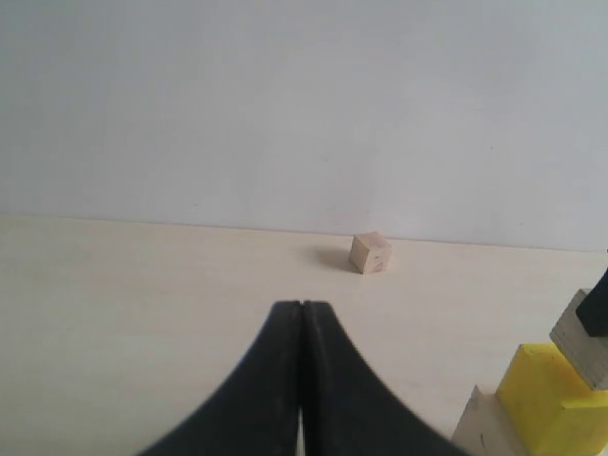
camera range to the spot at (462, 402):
52.7 centimeters
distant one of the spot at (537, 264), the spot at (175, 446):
the spot at (537, 264)
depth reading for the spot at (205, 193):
70.5 centimeters
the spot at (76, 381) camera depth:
48.0 centimeters
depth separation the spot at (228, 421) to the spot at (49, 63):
51.3 centimeters
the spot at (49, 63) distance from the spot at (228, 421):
62.7 centimeters
